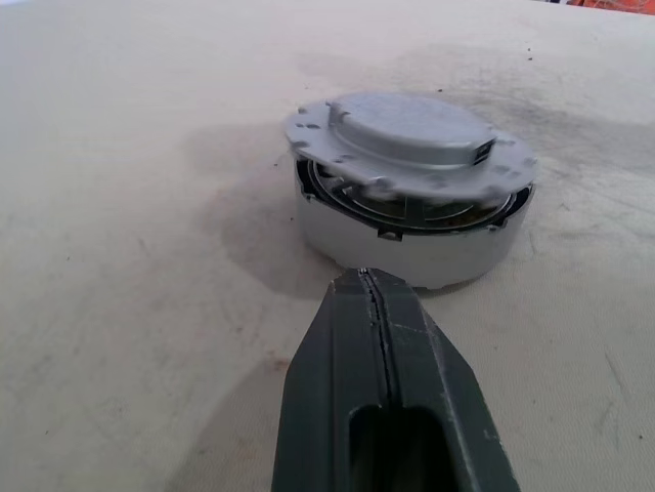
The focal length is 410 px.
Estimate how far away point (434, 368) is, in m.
0.061
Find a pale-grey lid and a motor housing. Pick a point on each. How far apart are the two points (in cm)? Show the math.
Pale-grey lid: at (409, 134), depth ≈ 11.2 cm
Motor housing: at (409, 247), depth ≈ 11.1 cm
Difference in the image plane ≈ 3.1 cm
Depth difference = 11.2 - 11.1 = 0.1 cm
Distance = sqrt(difference in the image plane^2 + depth difference^2) = sqrt(3.1^2 + 0.1^2) = 3.1 cm
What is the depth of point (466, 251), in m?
0.116
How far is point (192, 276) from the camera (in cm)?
12.5
